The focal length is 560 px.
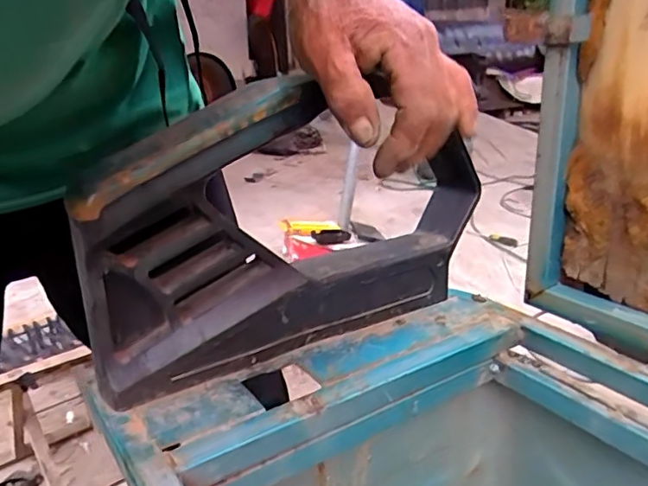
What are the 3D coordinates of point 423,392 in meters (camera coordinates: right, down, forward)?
(0.072, 0.107, 0.403)

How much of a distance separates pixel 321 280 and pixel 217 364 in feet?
0.32

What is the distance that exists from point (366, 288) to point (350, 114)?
0.560 feet

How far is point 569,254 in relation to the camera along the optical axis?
18.05 inches

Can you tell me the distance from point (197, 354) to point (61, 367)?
0.76 m

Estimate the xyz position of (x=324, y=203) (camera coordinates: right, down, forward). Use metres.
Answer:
(0.002, -0.188, 2.669)

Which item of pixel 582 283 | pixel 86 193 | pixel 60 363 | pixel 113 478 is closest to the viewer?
pixel 86 193

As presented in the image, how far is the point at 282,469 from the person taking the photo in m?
0.34

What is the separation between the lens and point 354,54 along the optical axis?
32.1 cm

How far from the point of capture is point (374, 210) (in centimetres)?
247.7

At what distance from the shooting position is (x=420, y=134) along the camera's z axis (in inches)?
12.94

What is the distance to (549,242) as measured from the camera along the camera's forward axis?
455mm

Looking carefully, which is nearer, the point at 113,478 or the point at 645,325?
the point at 645,325

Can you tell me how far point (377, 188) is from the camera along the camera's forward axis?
2.58m

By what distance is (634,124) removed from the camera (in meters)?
0.40

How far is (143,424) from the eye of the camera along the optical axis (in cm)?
33.7

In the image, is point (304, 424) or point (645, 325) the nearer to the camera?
point (304, 424)

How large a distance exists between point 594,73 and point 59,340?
110.7cm

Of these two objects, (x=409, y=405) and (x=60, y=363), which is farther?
(x=60, y=363)

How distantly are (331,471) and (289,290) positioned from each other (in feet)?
0.43

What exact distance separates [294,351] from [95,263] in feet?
0.52

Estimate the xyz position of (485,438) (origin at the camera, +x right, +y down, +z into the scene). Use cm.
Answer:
(14.1, 17.1, 48.8)

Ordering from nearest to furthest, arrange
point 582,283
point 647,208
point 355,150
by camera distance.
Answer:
point 647,208 → point 582,283 → point 355,150
